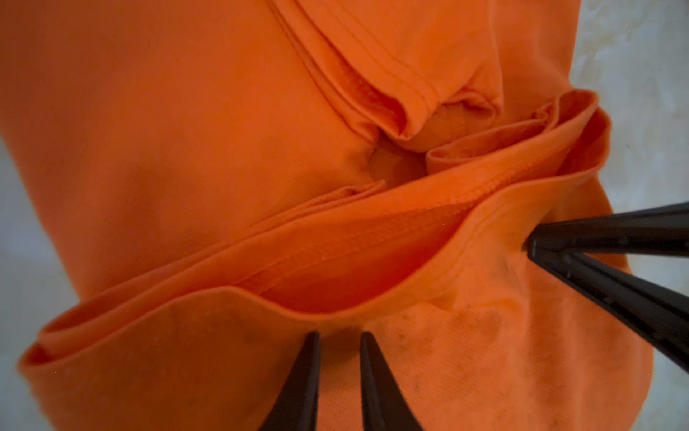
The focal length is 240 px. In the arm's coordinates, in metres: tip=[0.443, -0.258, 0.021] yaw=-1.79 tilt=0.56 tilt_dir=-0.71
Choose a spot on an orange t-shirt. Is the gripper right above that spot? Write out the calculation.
Orange t-shirt: pixel (288, 168)
Going straight down, the gripper lands at: (342, 347)
Error right in the image ≈ -0.021 m
Error up in the image ≈ 0.065 m
Image right, in the arm's axes = (cos(yaw), sin(yaw)) = (cos(-1.79), sin(-1.79)) = (-0.217, -0.976)
Image up, in the arm's axes = (-sin(yaw), cos(yaw)) = (0.976, -0.217)
Move = error right * image right + error up * image up = -0.021 * (-0.217, -0.976) + 0.065 * (0.976, -0.217) = (0.068, 0.006) m
New position = tip + move = (0.443, -0.258) + (0.068, 0.006) = (0.511, -0.252) m
Length of the move = sqrt(0.068^2 + 0.006^2) = 0.068 m
Lined up (within 0.02 m)? 0.068 >= 0.02, so no
